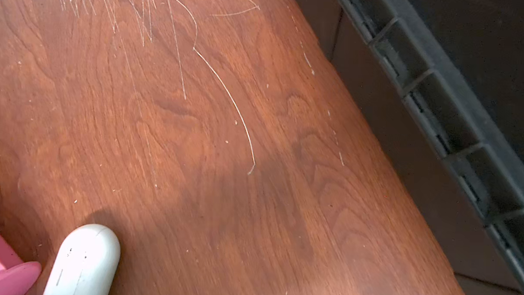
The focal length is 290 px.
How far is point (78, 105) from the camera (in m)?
0.248
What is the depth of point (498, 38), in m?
0.093
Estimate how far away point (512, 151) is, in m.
0.105
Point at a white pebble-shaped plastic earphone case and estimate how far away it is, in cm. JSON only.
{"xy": [75, 293], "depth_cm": 18.9}
